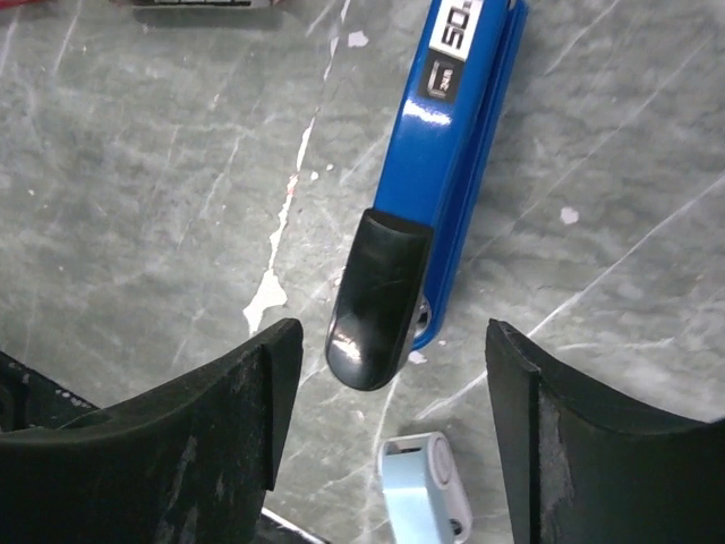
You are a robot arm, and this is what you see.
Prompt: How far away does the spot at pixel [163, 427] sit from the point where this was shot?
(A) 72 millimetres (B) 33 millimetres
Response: (A) 72 millimetres

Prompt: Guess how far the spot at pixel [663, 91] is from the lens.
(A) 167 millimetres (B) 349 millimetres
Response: (A) 167 millimetres

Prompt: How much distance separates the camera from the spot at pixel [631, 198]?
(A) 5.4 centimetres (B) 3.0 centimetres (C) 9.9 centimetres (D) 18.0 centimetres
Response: (D) 18.0 centimetres

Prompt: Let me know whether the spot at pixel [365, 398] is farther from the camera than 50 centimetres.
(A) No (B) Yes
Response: (A) No

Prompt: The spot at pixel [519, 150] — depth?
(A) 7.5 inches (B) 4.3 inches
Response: (A) 7.5 inches

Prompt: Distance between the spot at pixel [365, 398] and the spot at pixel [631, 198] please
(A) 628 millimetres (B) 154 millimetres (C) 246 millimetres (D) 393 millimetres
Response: (B) 154 millimetres

